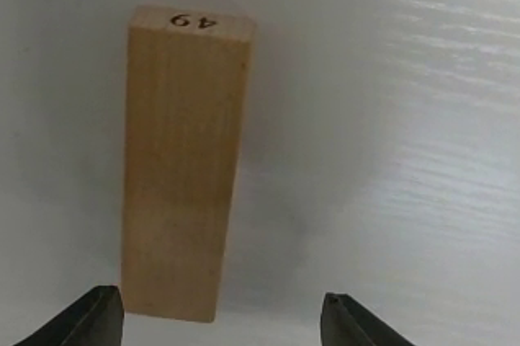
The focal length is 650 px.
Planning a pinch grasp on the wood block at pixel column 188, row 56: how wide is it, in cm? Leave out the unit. 2.4
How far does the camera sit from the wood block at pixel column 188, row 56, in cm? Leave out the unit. 12.6
